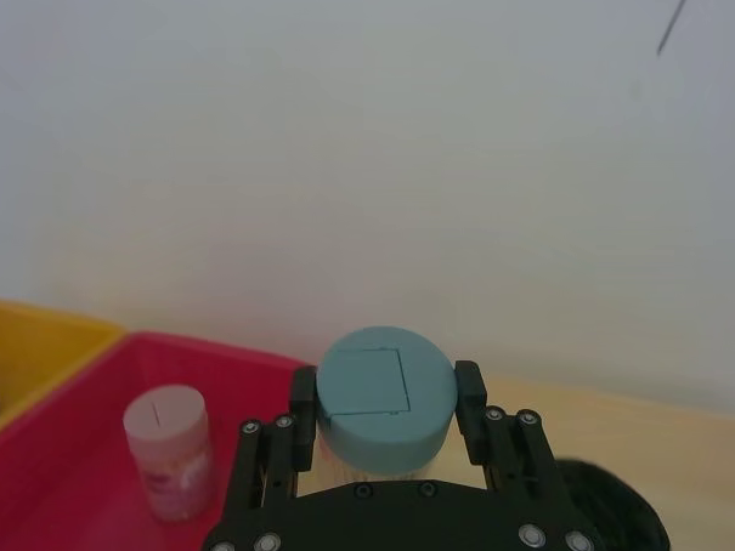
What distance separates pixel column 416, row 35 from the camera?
~13.2 inches
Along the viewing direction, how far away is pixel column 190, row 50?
~14.9 inches
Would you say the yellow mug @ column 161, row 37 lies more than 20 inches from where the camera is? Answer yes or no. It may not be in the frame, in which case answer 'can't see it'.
can't see it
